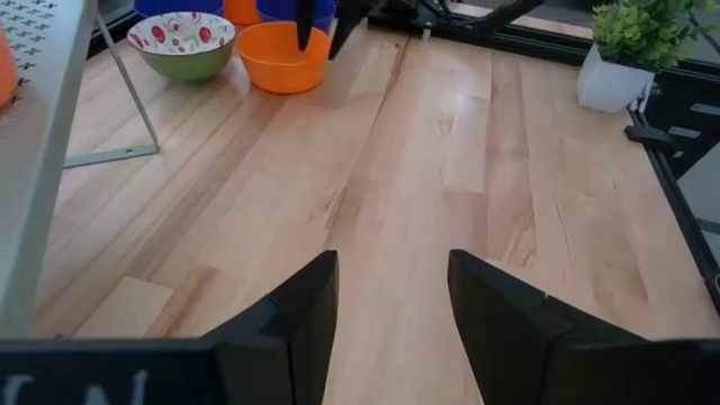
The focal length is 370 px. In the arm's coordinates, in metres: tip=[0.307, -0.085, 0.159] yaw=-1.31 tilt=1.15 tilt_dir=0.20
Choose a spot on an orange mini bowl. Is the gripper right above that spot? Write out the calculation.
Orange mini bowl: at (286, 71)
Going straight down, the gripper lands: below the image
Offset right in the image ≈ -0.090 m
Offset up in the image ≈ 0.361 m
Image right, in the arm's axes = (cos(yaw), sin(yaw)) = (cos(-1.31), sin(-1.31)) = (0.258, -0.966)
Image up, in the arm's axes = (-sin(yaw), cos(yaw)) = (0.966, 0.258)
Move = offset right · image right + offset up · image up = -0.090 · (0.258, -0.966) + 0.361 · (0.966, 0.258) = (0.326, 0.180) m
Goal = tip + move = (0.307, -0.085) + (0.326, 0.180) = (0.633, 0.095) m
Distance to move = √(0.326² + 0.180²) = 0.372 m
Lined up (within 0.02 m)? 0.372 ≥ 0.02, so no
